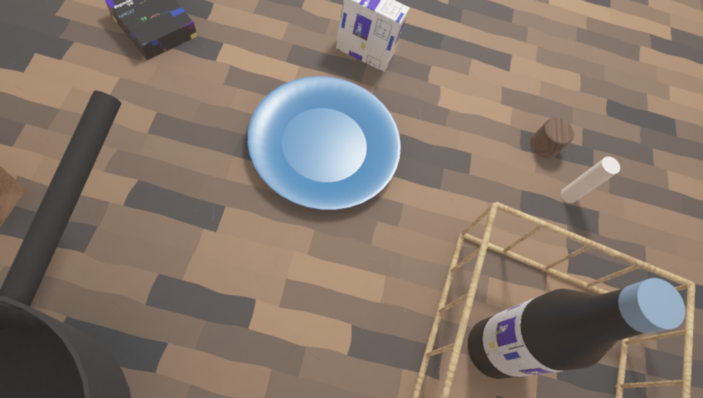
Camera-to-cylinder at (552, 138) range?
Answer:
56.2 cm
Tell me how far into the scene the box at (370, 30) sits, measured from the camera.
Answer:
56.0 cm
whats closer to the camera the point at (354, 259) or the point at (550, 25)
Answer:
the point at (354, 259)
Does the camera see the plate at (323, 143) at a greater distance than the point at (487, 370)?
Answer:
yes
